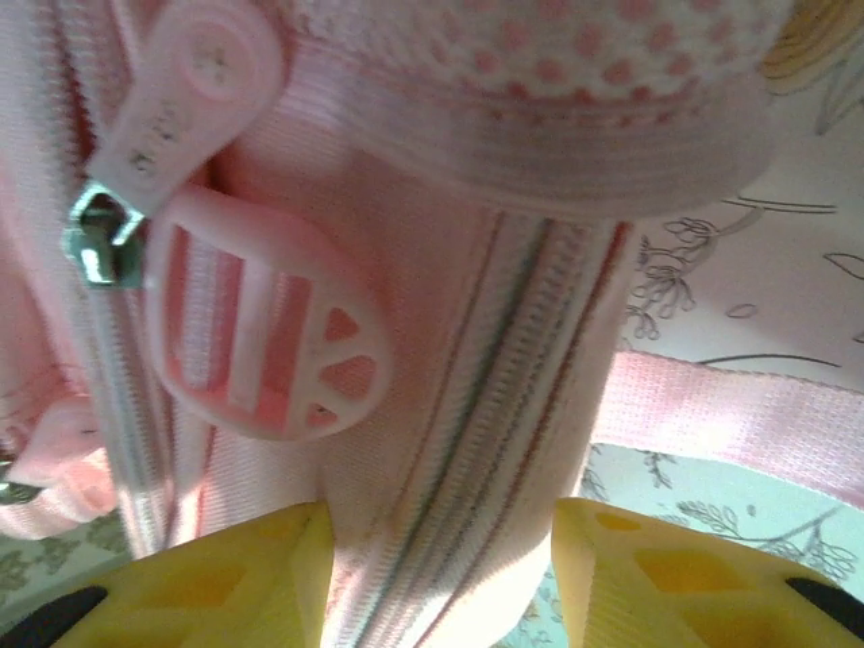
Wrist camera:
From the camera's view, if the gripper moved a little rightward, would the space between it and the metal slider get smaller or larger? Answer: larger
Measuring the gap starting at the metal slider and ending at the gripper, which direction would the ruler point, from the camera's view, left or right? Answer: right
